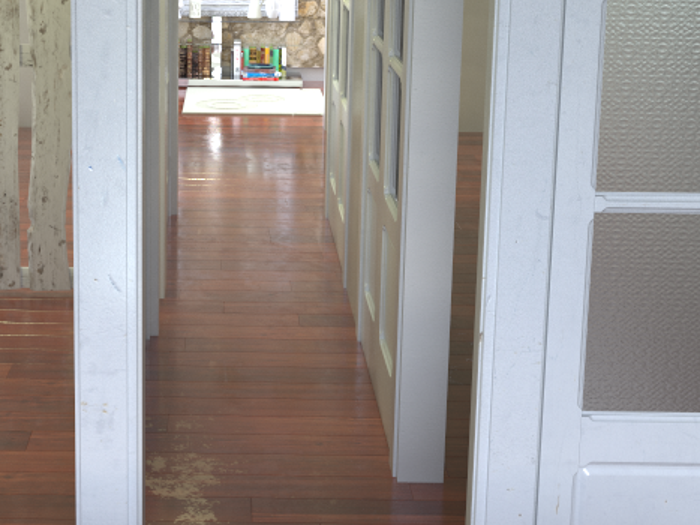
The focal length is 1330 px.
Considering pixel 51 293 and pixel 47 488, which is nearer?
pixel 47 488

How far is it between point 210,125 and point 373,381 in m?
4.70

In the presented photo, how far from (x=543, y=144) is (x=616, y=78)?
0.19 metres

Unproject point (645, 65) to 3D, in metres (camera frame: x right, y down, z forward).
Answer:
(0.56, -0.38, 2.57)

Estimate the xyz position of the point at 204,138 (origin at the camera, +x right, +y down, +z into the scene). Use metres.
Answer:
(-0.95, -0.81, 8.66)

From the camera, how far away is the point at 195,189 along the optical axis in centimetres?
736

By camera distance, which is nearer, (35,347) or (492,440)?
(492,440)

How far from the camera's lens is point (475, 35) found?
8.93m

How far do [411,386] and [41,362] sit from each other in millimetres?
1550

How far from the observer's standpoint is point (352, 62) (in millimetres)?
5485

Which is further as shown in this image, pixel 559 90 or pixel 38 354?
pixel 38 354

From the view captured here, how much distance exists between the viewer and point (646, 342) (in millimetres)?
2740

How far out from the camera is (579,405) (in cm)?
276

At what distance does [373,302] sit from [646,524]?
207 centimetres

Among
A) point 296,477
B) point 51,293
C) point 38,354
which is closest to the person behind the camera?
point 296,477

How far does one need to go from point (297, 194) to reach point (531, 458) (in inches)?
184

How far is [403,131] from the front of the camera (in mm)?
3820

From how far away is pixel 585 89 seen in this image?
2560mm

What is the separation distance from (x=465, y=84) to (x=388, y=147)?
188 inches

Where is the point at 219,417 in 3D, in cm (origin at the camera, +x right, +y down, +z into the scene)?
(-43, 51, 446)

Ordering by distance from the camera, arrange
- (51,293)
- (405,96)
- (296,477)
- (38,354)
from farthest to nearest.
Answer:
1. (51,293)
2. (38,354)
3. (296,477)
4. (405,96)

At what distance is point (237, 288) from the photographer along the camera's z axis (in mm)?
5737

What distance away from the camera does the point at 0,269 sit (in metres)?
5.51
